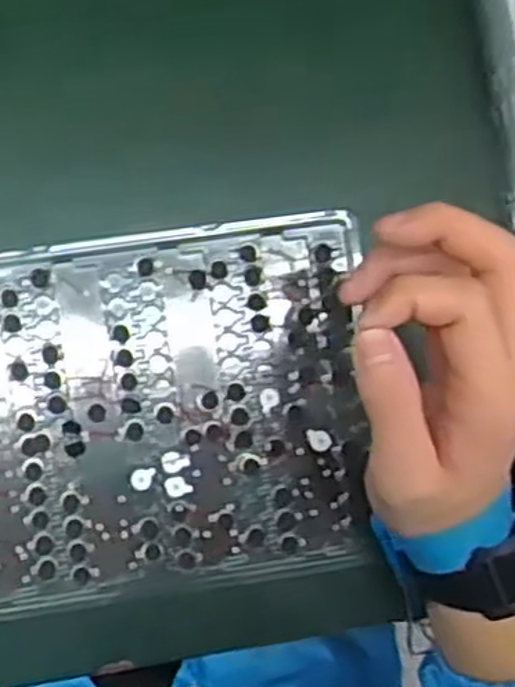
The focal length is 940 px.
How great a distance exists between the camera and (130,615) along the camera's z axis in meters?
0.44

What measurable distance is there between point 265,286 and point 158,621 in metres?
0.17

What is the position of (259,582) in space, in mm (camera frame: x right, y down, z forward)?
(1, 116, 448)

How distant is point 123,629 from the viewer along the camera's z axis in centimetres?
43.7

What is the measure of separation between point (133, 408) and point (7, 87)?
0.17 meters

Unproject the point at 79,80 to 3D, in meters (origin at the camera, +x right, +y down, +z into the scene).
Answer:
(-0.087, -0.127, 0.458)

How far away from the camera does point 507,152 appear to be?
18.37 inches

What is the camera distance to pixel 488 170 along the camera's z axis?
480mm

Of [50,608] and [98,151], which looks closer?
[50,608]

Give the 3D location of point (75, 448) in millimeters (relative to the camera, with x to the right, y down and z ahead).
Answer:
(-86, 50, 434)

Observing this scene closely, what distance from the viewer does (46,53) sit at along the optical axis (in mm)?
455

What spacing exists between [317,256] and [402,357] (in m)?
0.11

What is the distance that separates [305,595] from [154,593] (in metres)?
0.07

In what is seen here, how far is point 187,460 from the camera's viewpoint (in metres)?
0.44

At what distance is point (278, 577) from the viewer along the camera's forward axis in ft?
1.47

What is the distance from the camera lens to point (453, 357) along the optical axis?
35.9cm

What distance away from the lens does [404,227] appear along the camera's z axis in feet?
1.20

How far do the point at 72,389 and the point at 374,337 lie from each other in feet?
0.50

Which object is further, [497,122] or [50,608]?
[497,122]

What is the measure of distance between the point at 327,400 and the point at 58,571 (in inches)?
6.00
